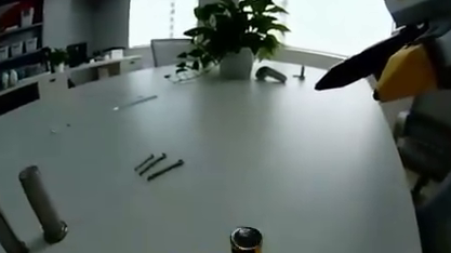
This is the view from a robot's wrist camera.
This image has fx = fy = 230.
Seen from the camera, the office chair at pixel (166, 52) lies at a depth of 1541 mm.
